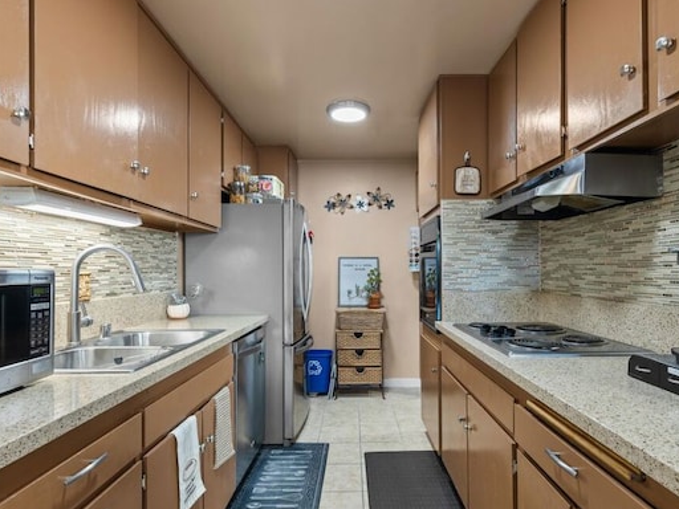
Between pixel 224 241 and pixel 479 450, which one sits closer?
pixel 479 450

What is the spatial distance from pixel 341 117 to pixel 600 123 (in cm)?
186

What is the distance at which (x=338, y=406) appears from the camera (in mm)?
3513

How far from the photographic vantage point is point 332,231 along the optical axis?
4153 mm

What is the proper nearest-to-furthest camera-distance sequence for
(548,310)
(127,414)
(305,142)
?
(127,414), (548,310), (305,142)

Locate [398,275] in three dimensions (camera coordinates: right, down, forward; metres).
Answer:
(0.60, 0.21, 4.10)

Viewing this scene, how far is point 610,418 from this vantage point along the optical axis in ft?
2.58

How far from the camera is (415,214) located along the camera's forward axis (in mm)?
4099

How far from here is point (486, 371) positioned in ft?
5.03

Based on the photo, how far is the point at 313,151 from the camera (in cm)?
389

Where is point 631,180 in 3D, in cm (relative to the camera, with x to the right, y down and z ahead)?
(103, -26, 139)

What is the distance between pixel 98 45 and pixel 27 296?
0.91m

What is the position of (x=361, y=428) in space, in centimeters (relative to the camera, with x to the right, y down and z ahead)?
(17, 130, 300)

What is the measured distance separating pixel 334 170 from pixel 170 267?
6.74 ft

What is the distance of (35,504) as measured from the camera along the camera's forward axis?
2.65ft

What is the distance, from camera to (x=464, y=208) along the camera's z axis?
7.77 feet

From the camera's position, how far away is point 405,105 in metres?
2.79

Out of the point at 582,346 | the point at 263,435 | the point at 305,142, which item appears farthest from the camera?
the point at 305,142

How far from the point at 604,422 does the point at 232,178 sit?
8.76ft

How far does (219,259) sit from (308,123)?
48.6 inches

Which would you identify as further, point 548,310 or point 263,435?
point 263,435

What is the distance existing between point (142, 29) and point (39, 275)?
1.20 m

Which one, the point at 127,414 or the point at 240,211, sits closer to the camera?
the point at 127,414
